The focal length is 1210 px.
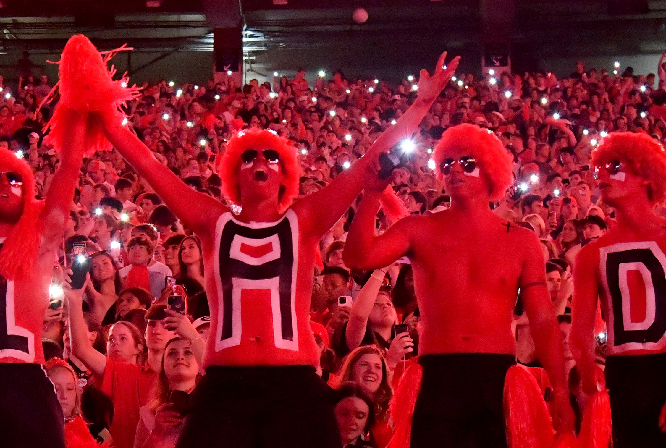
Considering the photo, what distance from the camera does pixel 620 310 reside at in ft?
13.4

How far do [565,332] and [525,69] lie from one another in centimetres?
1751

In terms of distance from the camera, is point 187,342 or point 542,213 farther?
point 542,213

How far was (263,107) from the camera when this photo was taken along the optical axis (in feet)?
53.0

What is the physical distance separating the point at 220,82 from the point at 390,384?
1397cm

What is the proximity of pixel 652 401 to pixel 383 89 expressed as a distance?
44.8 ft

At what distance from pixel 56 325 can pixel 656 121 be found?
10.2 m

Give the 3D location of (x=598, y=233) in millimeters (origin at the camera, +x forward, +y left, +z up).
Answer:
(7768, -1682, -64)

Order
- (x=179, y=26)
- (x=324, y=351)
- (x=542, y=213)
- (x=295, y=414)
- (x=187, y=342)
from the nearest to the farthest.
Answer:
(x=295, y=414) < (x=187, y=342) < (x=324, y=351) < (x=542, y=213) < (x=179, y=26)

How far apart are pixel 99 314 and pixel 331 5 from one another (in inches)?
617

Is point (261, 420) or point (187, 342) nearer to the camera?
point (261, 420)

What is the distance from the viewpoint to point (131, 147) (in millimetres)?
4145

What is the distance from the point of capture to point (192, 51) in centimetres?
2405

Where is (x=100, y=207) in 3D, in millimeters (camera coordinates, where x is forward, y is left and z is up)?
(9591, 1850, 135)

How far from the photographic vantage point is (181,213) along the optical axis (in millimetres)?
4092

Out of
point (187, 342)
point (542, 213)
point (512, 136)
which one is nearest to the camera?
point (187, 342)

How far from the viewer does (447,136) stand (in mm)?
4293

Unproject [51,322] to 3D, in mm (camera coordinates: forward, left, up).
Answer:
(6288, 1482, -518)

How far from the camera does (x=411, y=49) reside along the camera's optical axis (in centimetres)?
2359

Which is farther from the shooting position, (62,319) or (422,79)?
(62,319)

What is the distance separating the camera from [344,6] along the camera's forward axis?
22166 millimetres

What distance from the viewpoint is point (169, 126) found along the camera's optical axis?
15.9 m

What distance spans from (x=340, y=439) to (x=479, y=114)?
1145cm
